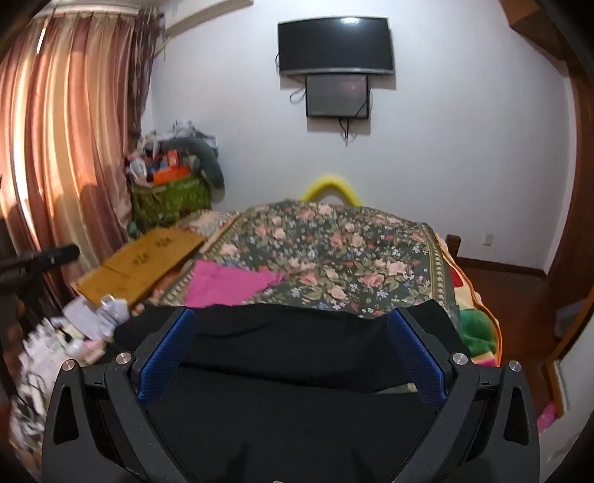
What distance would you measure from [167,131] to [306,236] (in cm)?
181.0

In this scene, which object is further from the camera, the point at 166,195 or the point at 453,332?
the point at 166,195

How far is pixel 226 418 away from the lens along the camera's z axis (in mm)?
200

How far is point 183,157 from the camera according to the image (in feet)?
4.861

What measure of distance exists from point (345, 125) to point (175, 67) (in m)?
1.566

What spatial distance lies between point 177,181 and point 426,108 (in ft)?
5.709

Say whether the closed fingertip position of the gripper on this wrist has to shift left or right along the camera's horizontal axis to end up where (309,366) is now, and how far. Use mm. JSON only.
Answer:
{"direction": "right", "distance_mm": 26}

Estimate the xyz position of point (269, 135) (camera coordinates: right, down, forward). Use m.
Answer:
(-0.144, -0.780, 1.483)

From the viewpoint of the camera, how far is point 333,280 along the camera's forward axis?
484 millimetres

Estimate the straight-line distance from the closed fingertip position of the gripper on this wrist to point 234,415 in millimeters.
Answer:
187

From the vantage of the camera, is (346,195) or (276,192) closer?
(346,195)

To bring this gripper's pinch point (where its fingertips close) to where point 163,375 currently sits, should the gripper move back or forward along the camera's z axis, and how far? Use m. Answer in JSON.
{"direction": "back", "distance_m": 0.060}

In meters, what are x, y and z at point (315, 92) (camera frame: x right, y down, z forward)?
(0.158, -0.949, 1.183)

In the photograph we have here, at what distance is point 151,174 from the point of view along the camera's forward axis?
4.751 feet

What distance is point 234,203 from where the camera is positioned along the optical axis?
72.38 inches

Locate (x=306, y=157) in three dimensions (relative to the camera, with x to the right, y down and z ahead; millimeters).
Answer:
(114, -605, 1490)

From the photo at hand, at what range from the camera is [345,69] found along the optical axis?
3.451 feet

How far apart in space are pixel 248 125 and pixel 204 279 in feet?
4.350

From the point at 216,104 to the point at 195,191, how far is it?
0.710 meters

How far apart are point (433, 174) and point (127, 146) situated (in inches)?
94.09

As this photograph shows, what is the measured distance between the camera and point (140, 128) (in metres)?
1.559

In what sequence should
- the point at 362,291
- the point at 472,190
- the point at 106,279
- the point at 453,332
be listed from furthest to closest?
1. the point at 472,190
2. the point at 106,279
3. the point at 362,291
4. the point at 453,332

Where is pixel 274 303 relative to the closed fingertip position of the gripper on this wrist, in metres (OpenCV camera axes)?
(-0.031, 0.073, 0.303)

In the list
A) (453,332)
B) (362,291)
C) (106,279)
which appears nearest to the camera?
(453,332)

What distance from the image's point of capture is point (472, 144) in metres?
1.050

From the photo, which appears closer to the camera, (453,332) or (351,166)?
(453,332)

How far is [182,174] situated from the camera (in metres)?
1.481
